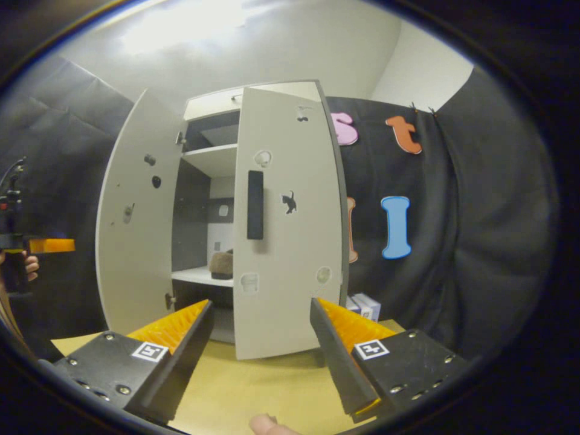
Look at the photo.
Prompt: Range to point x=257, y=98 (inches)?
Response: 17.2

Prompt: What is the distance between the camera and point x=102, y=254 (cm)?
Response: 23.9

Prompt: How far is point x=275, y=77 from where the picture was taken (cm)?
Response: 152.9

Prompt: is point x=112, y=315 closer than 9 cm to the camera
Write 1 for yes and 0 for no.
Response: 0

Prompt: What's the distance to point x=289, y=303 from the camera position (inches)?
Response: 16.0

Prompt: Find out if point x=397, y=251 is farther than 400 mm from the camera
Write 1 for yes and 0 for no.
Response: 1

